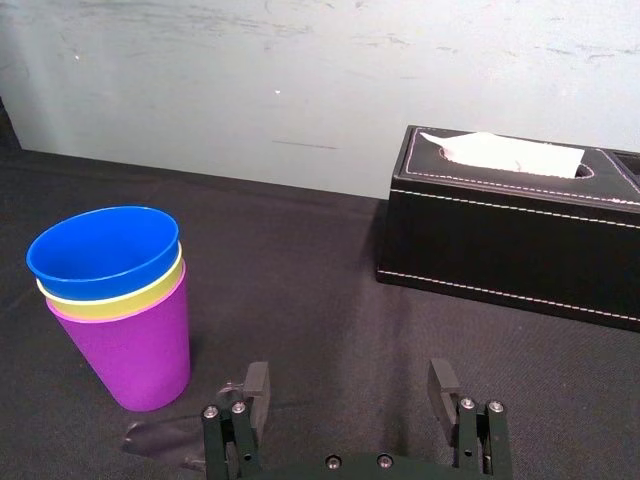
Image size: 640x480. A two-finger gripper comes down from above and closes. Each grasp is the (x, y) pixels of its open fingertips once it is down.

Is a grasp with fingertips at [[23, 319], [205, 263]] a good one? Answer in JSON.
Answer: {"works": true}

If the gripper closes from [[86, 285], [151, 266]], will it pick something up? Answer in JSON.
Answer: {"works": false, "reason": "too_narrow"}

